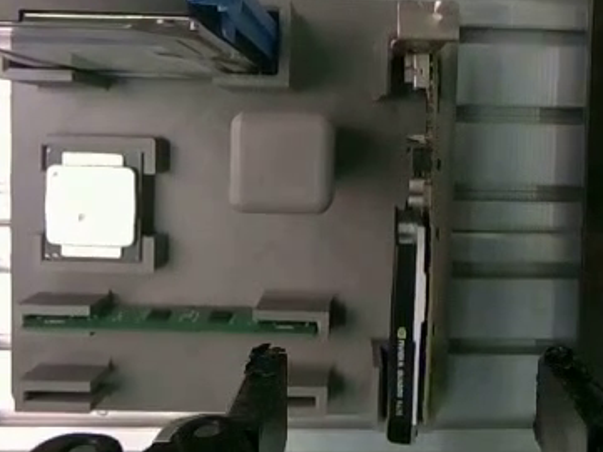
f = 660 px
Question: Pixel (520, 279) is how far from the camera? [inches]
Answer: Approx. 13.0 in

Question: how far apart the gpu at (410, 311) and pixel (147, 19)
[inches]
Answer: Approx. 5.7 in

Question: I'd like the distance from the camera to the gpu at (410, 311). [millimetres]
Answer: Approx. 256 mm

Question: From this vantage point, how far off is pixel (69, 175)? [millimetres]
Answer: Approx. 321 mm

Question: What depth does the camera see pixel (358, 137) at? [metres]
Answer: Approx. 0.322 m

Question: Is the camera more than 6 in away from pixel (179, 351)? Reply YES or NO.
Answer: YES

